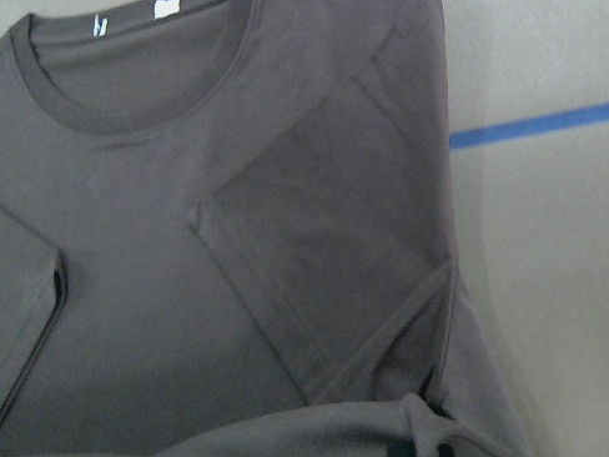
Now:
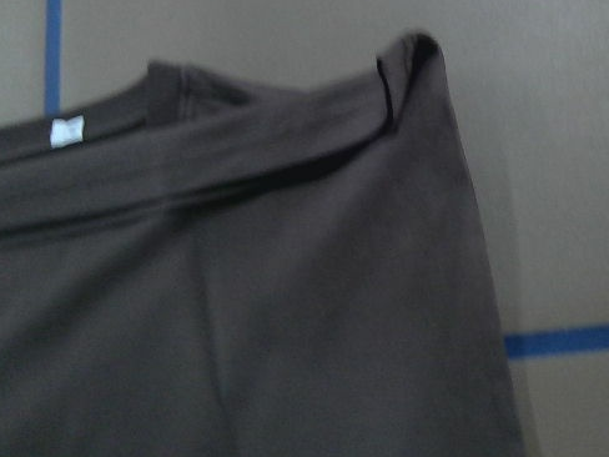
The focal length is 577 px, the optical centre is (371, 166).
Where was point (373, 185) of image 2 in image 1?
[403, 25]
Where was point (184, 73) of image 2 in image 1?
out of view
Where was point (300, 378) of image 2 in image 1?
[354, 158]
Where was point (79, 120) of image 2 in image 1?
out of view
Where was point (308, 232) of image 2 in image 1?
[356, 61]
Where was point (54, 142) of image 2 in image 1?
[157, 14]
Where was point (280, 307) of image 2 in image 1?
[338, 113]
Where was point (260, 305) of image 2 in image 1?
[323, 113]
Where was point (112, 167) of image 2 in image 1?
[205, 30]
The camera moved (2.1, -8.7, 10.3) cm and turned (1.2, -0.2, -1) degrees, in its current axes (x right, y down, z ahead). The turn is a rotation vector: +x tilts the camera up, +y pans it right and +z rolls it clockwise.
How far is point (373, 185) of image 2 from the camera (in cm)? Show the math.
Same point in image 1: (403, 25)
Lens distortion: small
Without the rotation = (403, 25) rotated by (-1.2, 0.2, 1) degrees = (407, 38)
Parallax in y = 38 − 185 = -147 px
Pixels from centre = 38 − 166 = -128 px
Depth = (focal length × move down − pixels from centre × move ahead) ÷ parallax = (577 × (-8.7) − (-128) × 10.3) ÷ (-147) = (-5019.9 − (-1318.4)) ÷ (-147) = -3701.5 ÷ (-147) = 25.2 cm
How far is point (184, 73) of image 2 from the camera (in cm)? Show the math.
Same point in image 1: out of view, so can't triangulate
Depth by eye ≈ 29.4 cm
